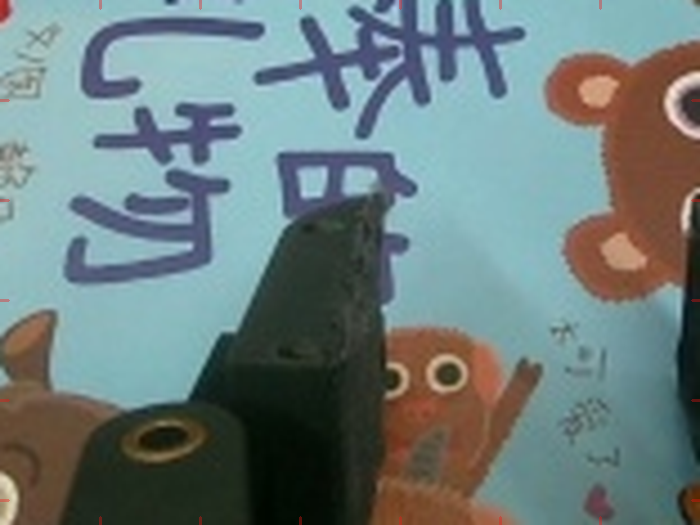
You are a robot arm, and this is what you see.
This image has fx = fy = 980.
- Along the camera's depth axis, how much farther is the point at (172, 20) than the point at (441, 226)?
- 2.6 centimetres.
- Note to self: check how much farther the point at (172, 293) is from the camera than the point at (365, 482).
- 3.8 centimetres.
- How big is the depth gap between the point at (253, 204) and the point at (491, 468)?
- 2.3 centimetres.
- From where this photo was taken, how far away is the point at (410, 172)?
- 12.8 centimetres.
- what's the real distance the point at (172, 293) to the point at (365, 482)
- 4.7 centimetres.
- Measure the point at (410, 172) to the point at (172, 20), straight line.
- 4.8 centimetres.
